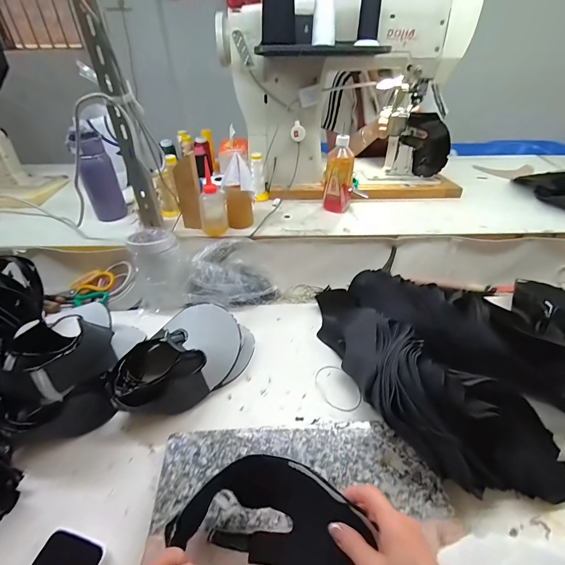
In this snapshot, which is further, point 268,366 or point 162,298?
point 162,298

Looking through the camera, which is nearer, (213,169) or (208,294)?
(208,294)

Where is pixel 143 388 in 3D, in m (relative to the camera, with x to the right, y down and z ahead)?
(-0.207, 0.158, 0.486)

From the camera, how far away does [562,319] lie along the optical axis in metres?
0.666

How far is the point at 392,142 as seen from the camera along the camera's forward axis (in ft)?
3.152

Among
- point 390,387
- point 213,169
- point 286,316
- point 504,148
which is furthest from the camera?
point 504,148

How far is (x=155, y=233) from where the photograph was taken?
0.705 metres

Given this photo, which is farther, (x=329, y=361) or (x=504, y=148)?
(x=504, y=148)

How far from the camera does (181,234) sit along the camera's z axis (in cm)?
74.4

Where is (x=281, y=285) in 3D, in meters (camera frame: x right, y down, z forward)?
(-0.002, 0.007, 0.801)

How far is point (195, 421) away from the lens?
528mm

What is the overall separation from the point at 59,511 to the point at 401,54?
1094 mm

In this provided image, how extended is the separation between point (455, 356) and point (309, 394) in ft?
0.807

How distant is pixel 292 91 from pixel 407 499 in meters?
0.876

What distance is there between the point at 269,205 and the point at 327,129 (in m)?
0.540

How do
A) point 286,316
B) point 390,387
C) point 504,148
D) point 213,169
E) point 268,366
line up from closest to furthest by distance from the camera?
point 390,387 < point 268,366 < point 286,316 < point 213,169 < point 504,148

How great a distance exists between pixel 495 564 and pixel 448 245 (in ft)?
2.004

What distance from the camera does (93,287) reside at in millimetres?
763

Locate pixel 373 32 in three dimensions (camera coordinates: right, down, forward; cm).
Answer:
(20.0, -55.2, 71.9)

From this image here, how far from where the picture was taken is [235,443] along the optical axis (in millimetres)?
476

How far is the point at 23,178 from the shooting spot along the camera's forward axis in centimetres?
101.9

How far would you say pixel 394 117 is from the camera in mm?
925
